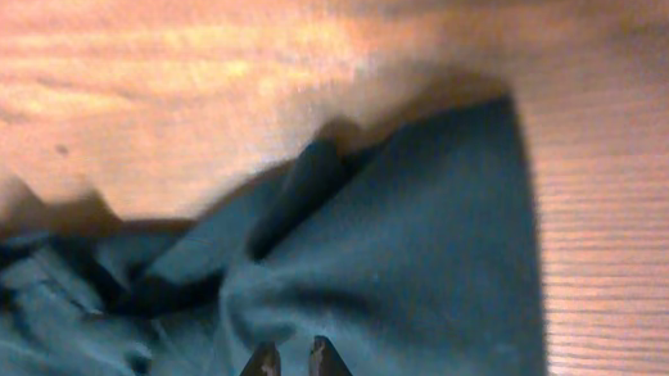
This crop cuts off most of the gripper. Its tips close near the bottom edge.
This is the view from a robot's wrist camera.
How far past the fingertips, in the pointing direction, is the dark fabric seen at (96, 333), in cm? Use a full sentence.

The gripper's remaining advance to be level with the dark fabric seen at (96, 333) is 8.0 cm.

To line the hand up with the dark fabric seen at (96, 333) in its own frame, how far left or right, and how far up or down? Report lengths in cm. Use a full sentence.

To center the dark fabric seen at (96, 333) on the tool axis, the gripper moves 9.0 cm to the left and 5.5 cm down.

